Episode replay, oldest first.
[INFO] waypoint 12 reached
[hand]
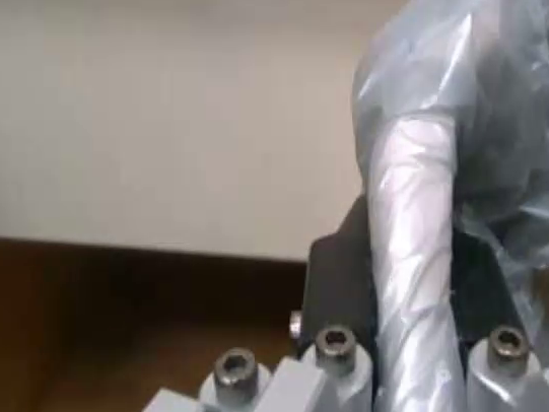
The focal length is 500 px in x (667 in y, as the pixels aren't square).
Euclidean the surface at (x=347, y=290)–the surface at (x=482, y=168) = 2.2 inches
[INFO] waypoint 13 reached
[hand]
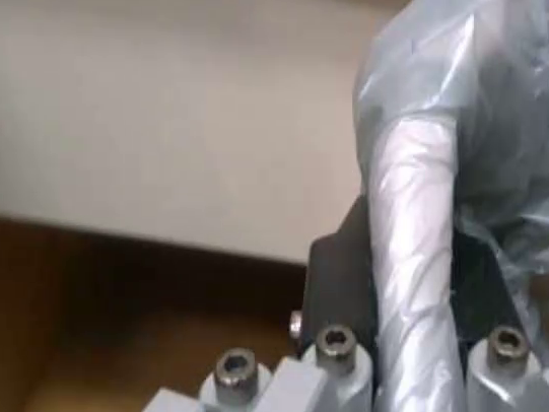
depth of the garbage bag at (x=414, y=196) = 4.2 inches
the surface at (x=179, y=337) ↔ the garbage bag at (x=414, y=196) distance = 19.7 inches
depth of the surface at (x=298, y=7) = 10.0 inches
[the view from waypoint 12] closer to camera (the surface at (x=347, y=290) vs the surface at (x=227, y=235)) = The surface at (x=347, y=290)
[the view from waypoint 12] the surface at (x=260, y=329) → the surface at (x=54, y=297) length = 8.3 inches
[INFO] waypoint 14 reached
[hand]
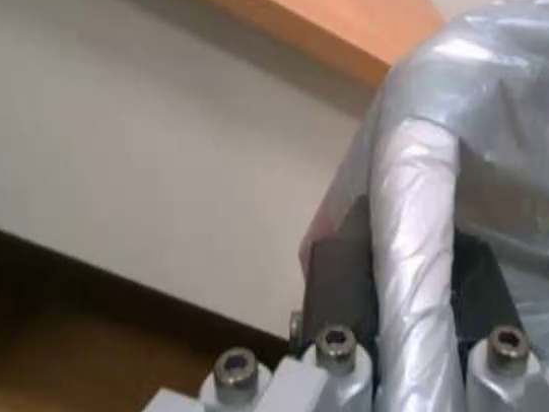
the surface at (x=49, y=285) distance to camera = 23.4 inches
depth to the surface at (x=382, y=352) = 4.0 inches
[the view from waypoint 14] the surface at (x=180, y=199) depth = 11.5 inches
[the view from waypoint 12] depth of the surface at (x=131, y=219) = 11.3 inches
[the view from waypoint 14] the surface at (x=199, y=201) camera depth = 11.5 inches
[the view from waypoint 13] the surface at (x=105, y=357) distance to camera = 21.7 inches
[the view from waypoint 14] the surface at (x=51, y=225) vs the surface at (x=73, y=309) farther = The surface at (x=73, y=309)
